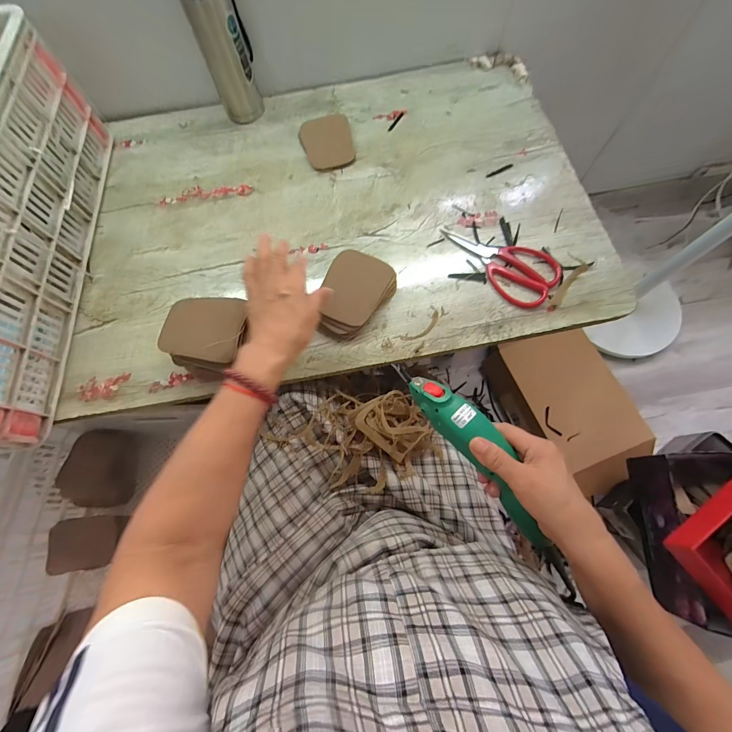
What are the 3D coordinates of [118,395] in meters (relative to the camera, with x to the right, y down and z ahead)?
(-0.353, 0.043, 0.473)

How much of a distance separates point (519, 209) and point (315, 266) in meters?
0.355

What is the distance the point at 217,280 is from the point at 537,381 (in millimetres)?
807

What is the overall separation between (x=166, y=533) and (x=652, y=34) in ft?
4.455

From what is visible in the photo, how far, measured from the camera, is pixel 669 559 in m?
0.674

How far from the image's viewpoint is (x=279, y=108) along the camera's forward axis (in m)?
0.670

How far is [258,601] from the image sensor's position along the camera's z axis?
0.380 metres

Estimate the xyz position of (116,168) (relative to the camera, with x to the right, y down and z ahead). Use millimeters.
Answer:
(-476, -377, 633)

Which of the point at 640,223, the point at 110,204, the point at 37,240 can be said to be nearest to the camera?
the point at 37,240

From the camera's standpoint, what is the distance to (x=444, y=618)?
0.737 ft

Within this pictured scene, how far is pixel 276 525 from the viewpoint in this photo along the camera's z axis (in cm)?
42.2

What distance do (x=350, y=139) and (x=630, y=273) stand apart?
1.062 metres

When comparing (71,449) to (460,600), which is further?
(71,449)

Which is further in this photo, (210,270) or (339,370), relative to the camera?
(210,270)

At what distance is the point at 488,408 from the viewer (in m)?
0.976

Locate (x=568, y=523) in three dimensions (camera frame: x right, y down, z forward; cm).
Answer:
(17.3, 13.4, 28.3)

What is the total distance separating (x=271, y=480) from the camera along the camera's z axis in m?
0.443

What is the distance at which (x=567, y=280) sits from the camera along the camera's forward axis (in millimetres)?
506

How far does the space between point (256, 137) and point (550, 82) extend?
963 mm

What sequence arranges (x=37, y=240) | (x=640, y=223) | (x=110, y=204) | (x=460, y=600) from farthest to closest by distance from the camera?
1. (x=640, y=223)
2. (x=110, y=204)
3. (x=37, y=240)
4. (x=460, y=600)

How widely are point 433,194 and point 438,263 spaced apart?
0.472 ft

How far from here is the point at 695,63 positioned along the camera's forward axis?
1194 mm
